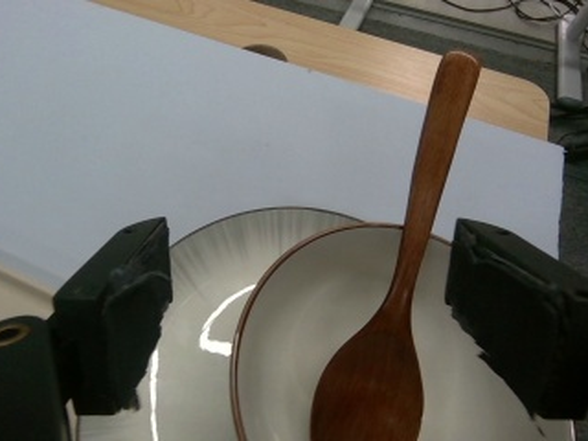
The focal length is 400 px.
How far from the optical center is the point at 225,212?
24.9 cm

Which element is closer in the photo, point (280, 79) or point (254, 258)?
point (254, 258)

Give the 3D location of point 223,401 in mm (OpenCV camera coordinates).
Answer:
(-34, 86, 188)

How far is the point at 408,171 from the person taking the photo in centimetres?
27.6

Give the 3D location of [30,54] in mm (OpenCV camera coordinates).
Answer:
(-210, -133, 306)

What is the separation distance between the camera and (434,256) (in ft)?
0.540

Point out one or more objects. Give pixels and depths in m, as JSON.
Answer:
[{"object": "spoon", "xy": [408, 276], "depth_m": 0.157}, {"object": "bowl", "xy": [327, 304], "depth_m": 0.174}, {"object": "plate", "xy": [201, 276], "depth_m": 0.208}]

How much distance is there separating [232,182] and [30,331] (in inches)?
8.03

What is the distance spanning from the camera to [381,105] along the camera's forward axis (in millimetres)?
306

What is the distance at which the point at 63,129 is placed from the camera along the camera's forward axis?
10.70 inches

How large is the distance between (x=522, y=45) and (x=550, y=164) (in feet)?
4.958

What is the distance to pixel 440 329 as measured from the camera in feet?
0.556

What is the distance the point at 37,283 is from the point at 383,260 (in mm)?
177

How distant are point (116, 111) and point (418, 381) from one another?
0.856ft

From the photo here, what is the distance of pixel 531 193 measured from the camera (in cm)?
27.3

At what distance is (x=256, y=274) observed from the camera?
219 millimetres

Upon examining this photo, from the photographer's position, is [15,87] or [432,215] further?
[15,87]

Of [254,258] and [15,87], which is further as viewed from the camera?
[15,87]
